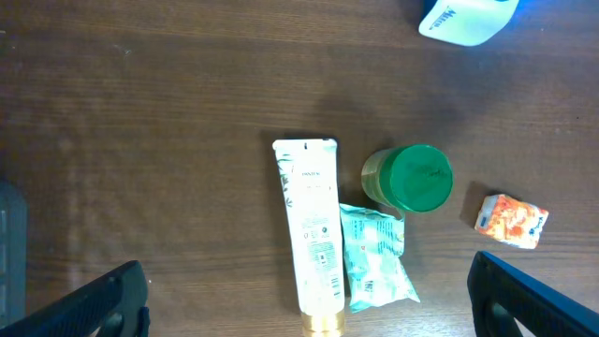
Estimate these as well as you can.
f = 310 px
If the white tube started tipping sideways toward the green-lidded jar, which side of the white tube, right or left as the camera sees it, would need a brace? right
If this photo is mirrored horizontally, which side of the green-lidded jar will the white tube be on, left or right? right
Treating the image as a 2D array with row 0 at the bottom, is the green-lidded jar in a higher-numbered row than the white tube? yes
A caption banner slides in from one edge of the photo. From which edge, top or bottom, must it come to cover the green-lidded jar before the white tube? top
